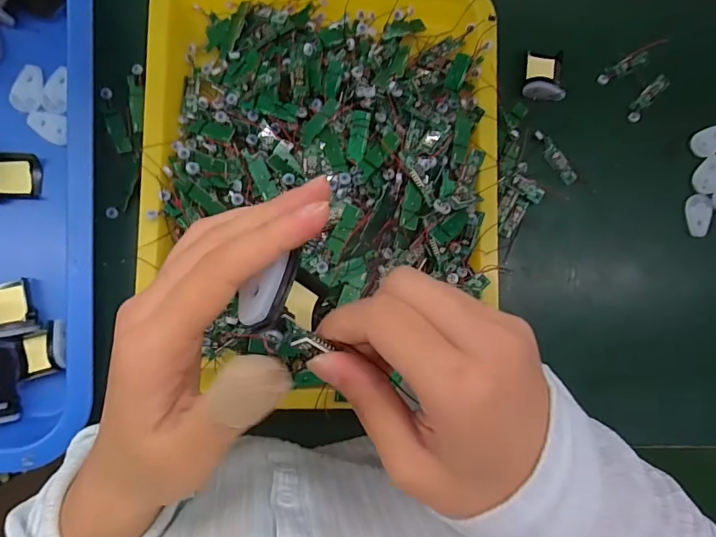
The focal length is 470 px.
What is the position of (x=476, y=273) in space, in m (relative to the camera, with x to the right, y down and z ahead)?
(0.089, 0.003, 0.349)

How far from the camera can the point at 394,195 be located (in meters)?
0.33

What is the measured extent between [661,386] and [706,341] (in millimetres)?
52

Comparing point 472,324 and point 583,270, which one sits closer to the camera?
point 472,324

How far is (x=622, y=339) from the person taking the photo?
399 mm

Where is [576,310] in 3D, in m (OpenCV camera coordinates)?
(0.185, 0.036, 0.395)

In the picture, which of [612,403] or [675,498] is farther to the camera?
[612,403]

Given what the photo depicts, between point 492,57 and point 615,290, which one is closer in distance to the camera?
point 492,57

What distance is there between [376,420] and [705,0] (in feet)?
1.56

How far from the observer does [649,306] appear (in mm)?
400

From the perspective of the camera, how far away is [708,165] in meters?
0.40

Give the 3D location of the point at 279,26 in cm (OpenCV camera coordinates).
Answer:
(-6.0, -18.7, 36.0)

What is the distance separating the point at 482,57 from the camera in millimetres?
358

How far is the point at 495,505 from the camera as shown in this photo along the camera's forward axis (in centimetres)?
15.5

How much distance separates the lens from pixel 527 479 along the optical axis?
0.15 m

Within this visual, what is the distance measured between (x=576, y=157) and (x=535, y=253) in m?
0.09

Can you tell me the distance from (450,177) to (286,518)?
0.819 feet

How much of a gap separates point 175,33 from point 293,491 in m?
0.33

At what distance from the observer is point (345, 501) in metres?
0.24

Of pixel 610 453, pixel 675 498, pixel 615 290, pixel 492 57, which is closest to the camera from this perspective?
pixel 610 453

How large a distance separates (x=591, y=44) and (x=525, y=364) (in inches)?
14.59

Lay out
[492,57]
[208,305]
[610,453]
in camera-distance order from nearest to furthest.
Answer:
1. [208,305]
2. [610,453]
3. [492,57]

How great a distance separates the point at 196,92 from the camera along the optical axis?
359 mm
